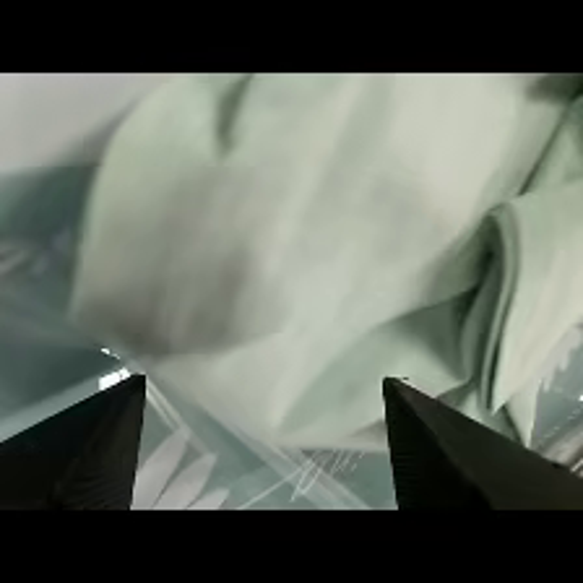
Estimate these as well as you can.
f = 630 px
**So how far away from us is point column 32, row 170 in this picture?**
Depth: 122 millimeters.

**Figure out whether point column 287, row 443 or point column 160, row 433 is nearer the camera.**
Going with point column 160, row 433.

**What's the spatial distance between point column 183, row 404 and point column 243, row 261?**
I'd say 42 millimeters.

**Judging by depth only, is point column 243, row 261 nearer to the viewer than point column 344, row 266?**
Yes

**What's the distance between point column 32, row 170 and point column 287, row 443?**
The distance is about 124 millimeters.

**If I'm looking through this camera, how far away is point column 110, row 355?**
Roughly 148 millimeters from the viewpoint.

